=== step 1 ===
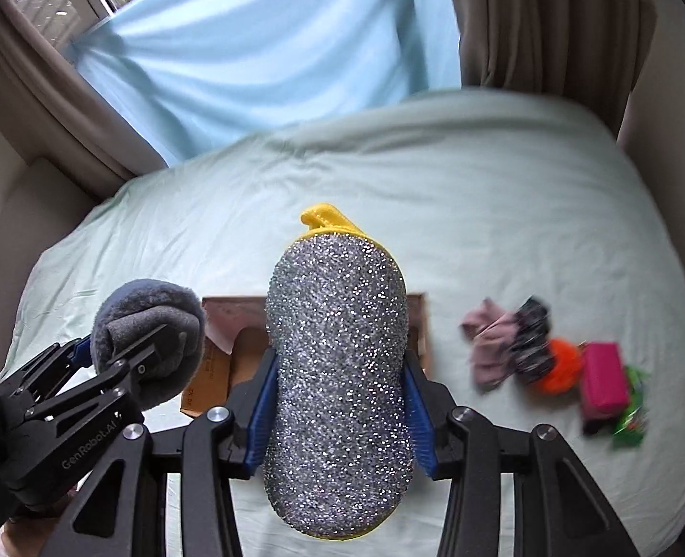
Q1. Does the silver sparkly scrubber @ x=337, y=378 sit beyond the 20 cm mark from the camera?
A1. No.

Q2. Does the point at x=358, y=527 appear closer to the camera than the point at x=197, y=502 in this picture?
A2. No.

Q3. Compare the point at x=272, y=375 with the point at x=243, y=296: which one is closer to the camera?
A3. The point at x=272, y=375.

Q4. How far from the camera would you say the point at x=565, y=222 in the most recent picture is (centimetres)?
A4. Approximately 37.4 cm.

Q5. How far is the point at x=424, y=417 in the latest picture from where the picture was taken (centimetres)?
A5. Approximately 7.9 cm.

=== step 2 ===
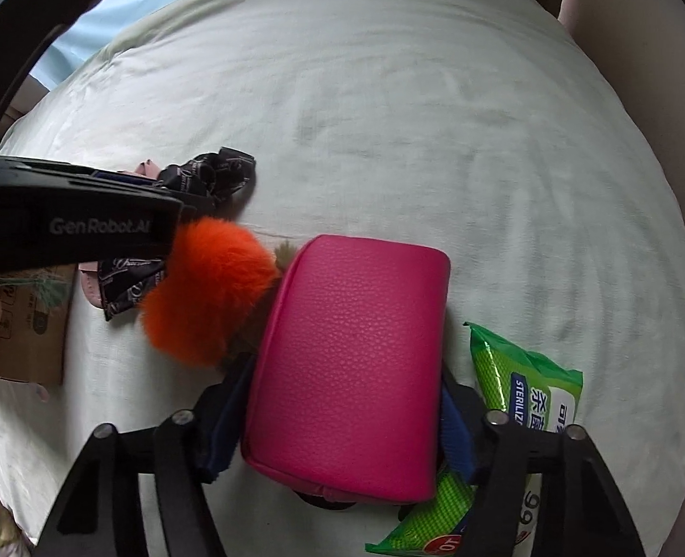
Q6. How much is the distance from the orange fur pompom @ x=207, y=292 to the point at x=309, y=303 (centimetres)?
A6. Approximately 4.0 cm.

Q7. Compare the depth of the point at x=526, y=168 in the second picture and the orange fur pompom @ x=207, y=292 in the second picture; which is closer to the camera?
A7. The orange fur pompom @ x=207, y=292 in the second picture.

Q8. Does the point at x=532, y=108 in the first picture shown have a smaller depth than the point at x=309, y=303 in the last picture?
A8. No.

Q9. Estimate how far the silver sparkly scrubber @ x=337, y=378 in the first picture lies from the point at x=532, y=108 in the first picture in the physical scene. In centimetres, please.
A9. Approximately 69.9 cm.

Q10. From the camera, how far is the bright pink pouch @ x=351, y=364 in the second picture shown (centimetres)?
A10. Approximately 8.8 cm.

